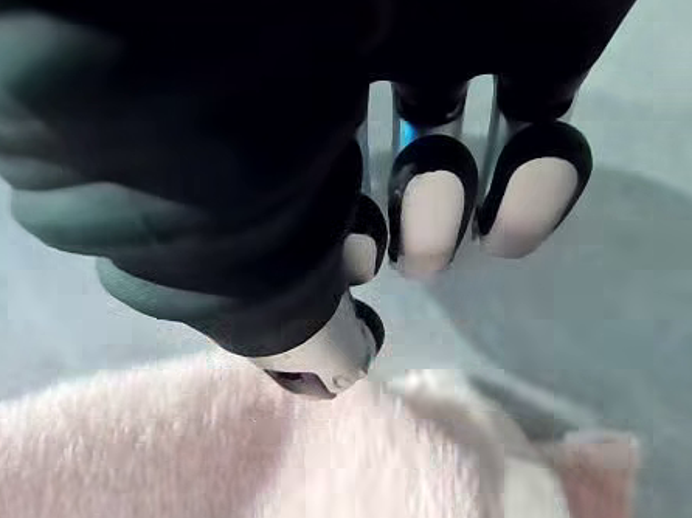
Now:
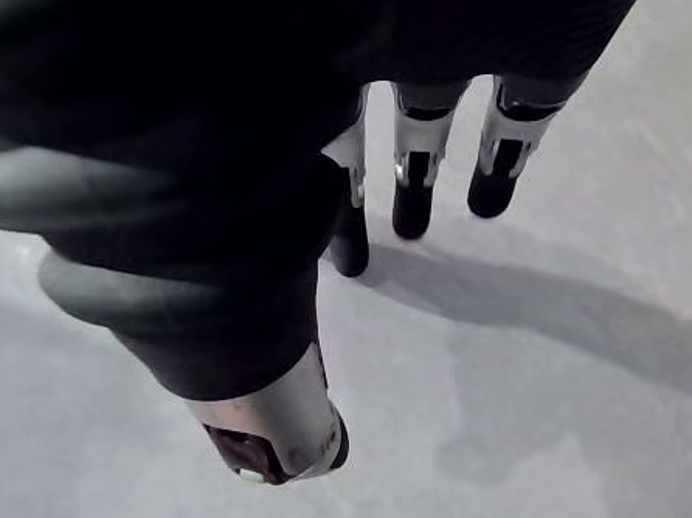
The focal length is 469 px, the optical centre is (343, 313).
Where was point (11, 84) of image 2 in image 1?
on the gripper
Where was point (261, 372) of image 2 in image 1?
on the gripper
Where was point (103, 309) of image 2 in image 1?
on the gripper
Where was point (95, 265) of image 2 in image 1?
on the gripper
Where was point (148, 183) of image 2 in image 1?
on the gripper
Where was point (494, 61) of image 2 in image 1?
on the gripper
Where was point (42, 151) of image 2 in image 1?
on the gripper
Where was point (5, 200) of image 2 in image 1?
on the gripper
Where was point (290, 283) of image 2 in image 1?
on the gripper
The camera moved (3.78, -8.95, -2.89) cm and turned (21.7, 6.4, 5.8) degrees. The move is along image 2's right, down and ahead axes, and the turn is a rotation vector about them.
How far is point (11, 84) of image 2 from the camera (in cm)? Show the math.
Match in image 1: it moves with the camera, so can't triangulate
Depth ≈ 3.8 cm
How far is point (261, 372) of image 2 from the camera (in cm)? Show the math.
Match in image 1: it moves with the camera, so can't triangulate
Depth ≈ 6.7 cm
